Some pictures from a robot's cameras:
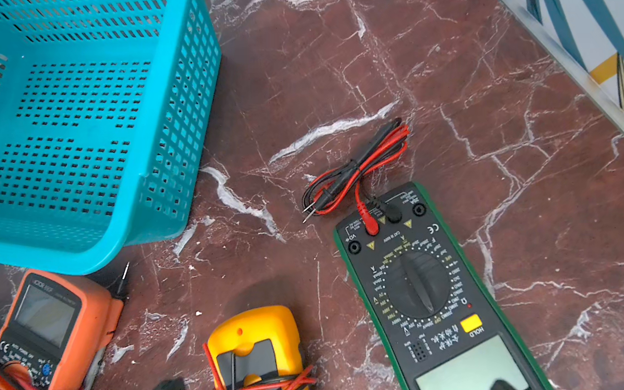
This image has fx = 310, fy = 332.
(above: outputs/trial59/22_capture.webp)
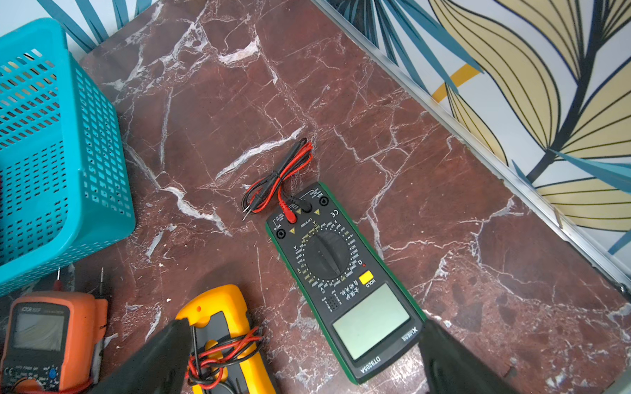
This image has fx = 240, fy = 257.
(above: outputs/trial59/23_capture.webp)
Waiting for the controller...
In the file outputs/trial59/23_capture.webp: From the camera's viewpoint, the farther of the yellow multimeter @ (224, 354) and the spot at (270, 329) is the spot at (270, 329).
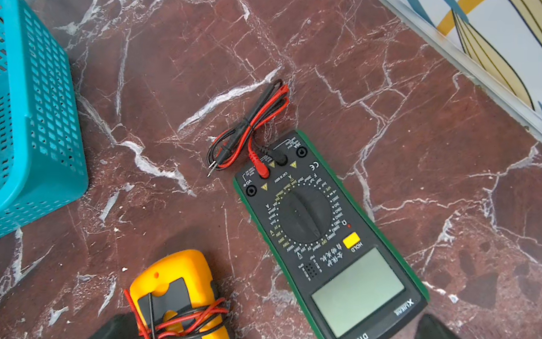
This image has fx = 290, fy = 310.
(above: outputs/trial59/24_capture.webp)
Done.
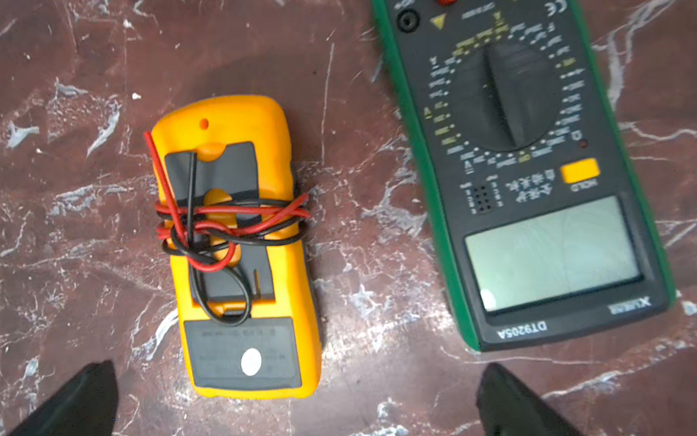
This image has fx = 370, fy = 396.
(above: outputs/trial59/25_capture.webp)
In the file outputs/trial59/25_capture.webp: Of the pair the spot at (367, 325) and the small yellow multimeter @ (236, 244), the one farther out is the spot at (367, 325).
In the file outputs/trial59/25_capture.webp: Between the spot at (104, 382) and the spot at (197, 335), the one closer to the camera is the spot at (104, 382).
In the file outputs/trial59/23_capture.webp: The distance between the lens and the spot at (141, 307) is 27.0 cm.
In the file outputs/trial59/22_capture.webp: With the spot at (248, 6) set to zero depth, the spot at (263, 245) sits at -7.7 cm.
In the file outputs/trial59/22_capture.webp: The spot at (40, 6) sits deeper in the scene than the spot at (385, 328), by 14.2 cm.
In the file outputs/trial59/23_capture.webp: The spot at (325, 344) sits 24.6 cm from the camera.
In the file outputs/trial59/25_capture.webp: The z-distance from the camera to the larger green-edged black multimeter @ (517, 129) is 17.0 cm.
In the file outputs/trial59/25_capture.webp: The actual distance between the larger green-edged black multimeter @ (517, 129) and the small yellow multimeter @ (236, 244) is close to 13.1 cm.
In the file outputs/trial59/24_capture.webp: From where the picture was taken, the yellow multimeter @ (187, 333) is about 22.6 cm away.
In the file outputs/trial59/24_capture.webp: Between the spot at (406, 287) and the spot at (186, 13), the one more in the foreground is the spot at (406, 287).
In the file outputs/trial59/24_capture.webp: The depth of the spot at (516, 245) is 23.1 cm.
